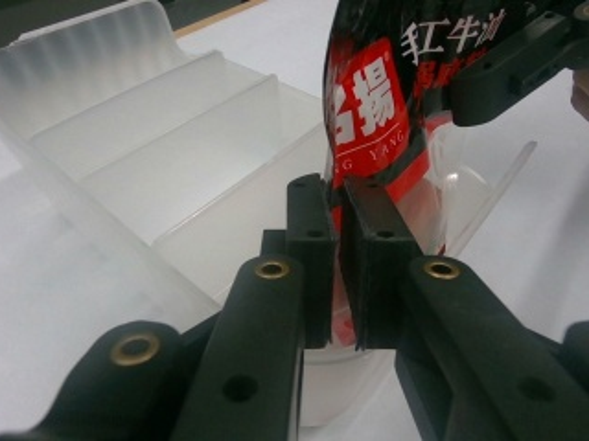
which is deeper the spot at [196, 37] or the spot at [188, 129]
Answer: My answer is the spot at [196, 37].
What is the direct line distance between the spot at [32, 203] and the spot at [188, 129]? Use inches.
Answer: About 5.0 in apart.
distance camera the spot at [32, 63]
Use inches.
Answer: That's 8.4 in.
Please give distance of the spot at [34, 54] from the spot at [354, 215]. Use inches.
Answer: Around 8.4 in.
Estimate the camera's range to the spot at [32, 203]. Use inches.
Answer: That's 10.1 in.
Distance from camera: which is greater, the spot at [34, 54] or the spot at [475, 39]?
Answer: The spot at [34, 54] is further.
Estimate the camera's range to the spot at [354, 215]. Use inches.
Answer: That's 3.6 in.
